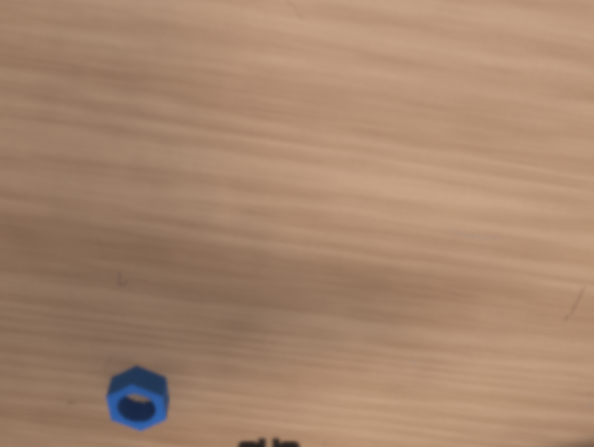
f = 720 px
Prompt: The nut at [132, 408] from the spot at pixel [323, 306], distance?
Response: 5.2cm

Prompt: Which object lies further away from the lens, the spot at pixel [124, 222] or the spot at pixel [385, 428]?
Response: the spot at pixel [385, 428]

Prompt: The spot at pixel [447, 156] or the spot at pixel [224, 352]: which one is farther away from the camera?
Response: the spot at pixel [224, 352]

Prompt: how far the spot at pixel [385, 428] from the spot at pixel [224, 352]
Response: 4.5cm

Prompt: Is the nut at [132, 408] less than 8cm from the camera? Reply YES or NO.
Response: NO

Prompt: distance the spot at pixel [447, 156] and the spot at pixel [124, 222]
Response: 6.3cm

Prompt: depth from camera for the spot at pixel [323, 306]
Response: 15.3cm

